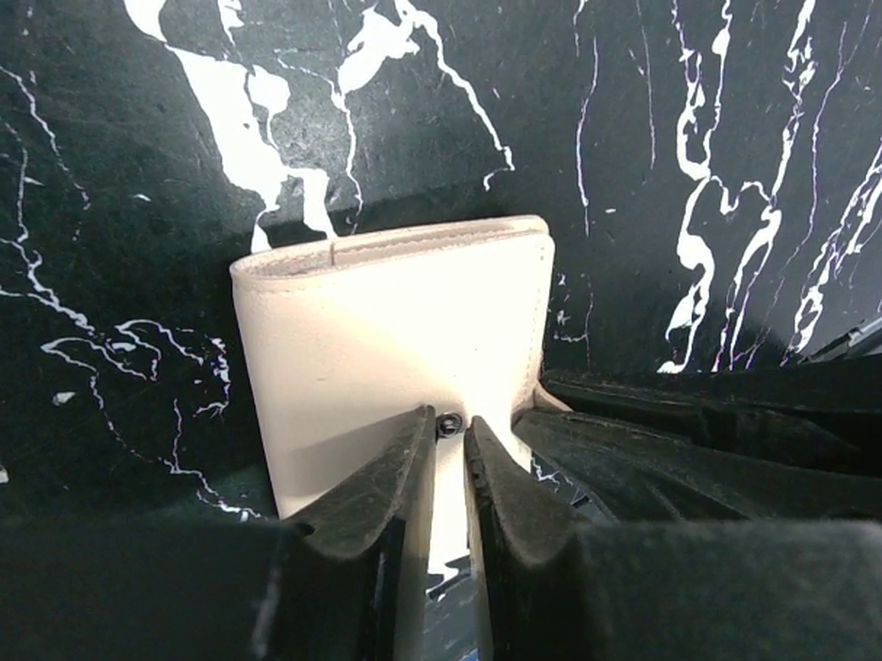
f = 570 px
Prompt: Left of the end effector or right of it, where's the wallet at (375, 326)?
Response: Left

